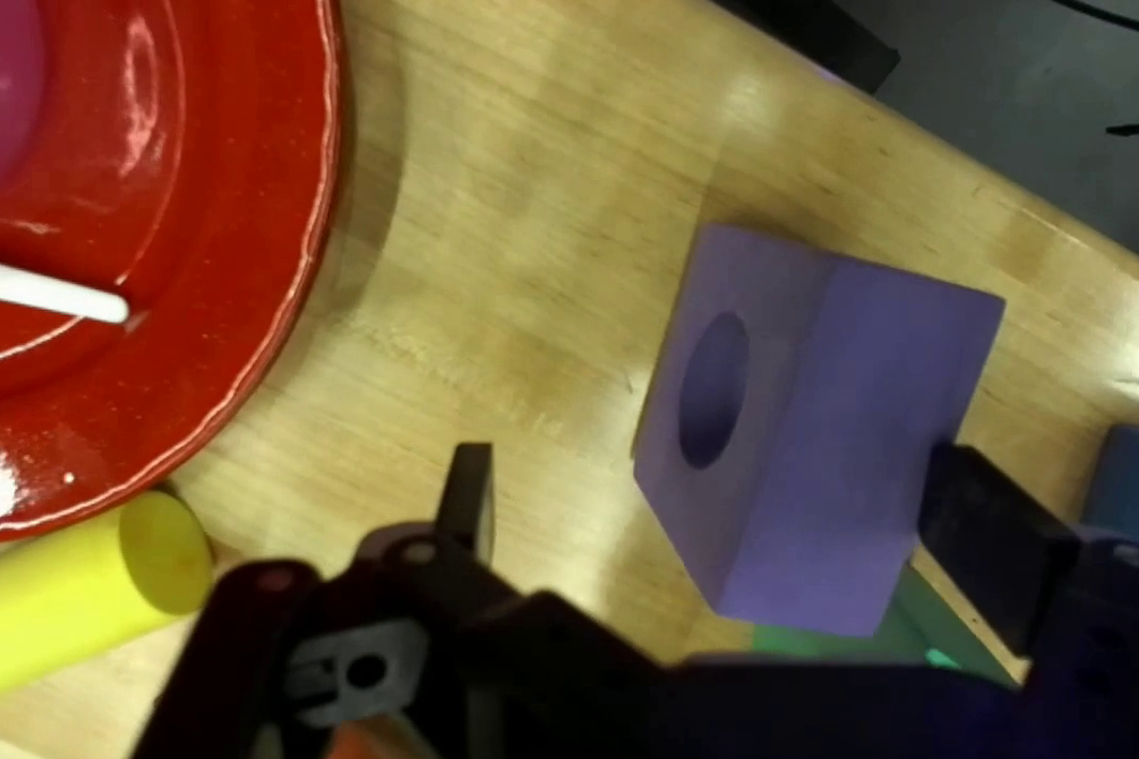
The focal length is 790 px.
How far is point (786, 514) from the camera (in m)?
0.16
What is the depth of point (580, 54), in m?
0.21
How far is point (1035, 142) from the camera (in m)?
1.17
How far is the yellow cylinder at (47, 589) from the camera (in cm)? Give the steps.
Physical size ≈ 3.6 cm
Edge pixels: (28, 542), (76, 661)
Apparent size = √((76 − 28)² + (661 − 542)²) = 128 px
Distance = focal length × physical size / apparent size = 790 × 3.6 / 128 = 22.2 cm
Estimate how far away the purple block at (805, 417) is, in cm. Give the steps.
Physical size ≈ 7.5 cm
Edge pixels: (743, 618), (854, 260)
Apparent size = √((854 − 743)² + (618 − 260)²) = 375 px
Distance = focal length × physical size / apparent size = 790 × 7.5 / 375 = 15.8 cm
